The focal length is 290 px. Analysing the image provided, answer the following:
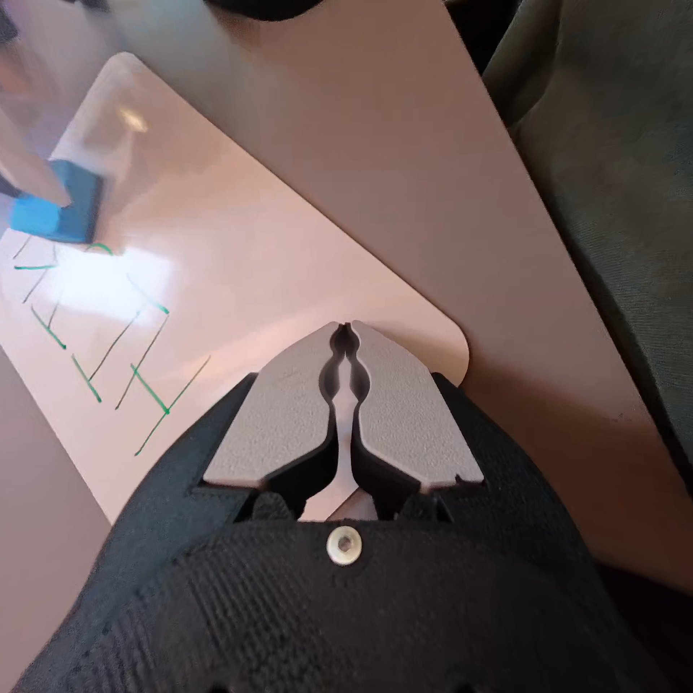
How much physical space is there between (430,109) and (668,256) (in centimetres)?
11.9

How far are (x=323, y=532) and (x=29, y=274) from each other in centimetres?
30.5

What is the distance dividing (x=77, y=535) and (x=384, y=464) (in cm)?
25.1

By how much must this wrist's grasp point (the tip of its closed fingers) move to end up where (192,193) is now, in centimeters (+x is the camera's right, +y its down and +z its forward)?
(-9.6, -8.7, 3.7)

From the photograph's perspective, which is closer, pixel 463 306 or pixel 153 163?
pixel 463 306

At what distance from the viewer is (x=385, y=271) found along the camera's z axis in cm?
14.6

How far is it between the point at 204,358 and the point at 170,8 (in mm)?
237

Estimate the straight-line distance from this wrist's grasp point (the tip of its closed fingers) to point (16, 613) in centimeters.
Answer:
31.8

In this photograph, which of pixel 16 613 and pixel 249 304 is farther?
pixel 16 613

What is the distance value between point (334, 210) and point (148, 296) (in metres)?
0.132

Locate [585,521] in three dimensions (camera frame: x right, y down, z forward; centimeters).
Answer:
(9.7, 7.1, 11.8)

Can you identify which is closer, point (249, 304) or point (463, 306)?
point (463, 306)

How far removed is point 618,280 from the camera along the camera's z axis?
115mm

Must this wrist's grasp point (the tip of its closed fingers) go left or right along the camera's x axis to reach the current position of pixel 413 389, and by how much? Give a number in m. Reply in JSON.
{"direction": "right", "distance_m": 0.021}

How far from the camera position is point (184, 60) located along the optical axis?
18.9 cm

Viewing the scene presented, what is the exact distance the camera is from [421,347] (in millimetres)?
139

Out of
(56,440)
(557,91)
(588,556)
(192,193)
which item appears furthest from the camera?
(56,440)

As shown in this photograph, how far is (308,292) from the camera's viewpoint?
157 mm

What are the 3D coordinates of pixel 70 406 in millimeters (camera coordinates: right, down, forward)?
(-193, 42, 203)

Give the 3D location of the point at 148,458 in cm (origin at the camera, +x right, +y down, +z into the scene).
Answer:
(-12.3, 7.0, 18.1)

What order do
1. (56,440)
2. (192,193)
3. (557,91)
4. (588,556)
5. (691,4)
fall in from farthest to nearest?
(56,440)
(192,193)
(557,91)
(691,4)
(588,556)

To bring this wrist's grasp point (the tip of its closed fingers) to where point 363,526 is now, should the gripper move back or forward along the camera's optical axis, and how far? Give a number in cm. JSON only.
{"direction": "back", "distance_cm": 9.2}

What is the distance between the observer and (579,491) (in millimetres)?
119

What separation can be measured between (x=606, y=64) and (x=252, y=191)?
16.4cm

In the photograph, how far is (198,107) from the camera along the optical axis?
18.4 cm

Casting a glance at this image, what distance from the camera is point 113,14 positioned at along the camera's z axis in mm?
210

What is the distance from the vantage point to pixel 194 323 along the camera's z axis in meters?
0.177
